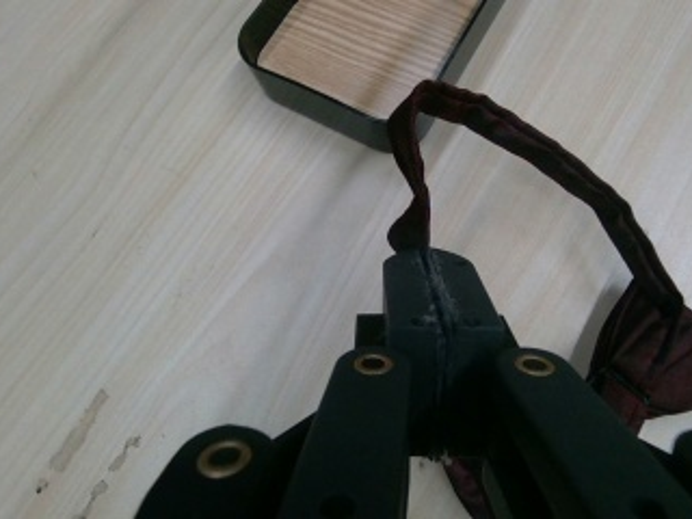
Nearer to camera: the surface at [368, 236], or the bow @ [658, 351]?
The bow @ [658, 351].
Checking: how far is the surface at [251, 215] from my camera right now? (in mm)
234 mm.
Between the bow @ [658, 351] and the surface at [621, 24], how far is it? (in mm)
171 mm.
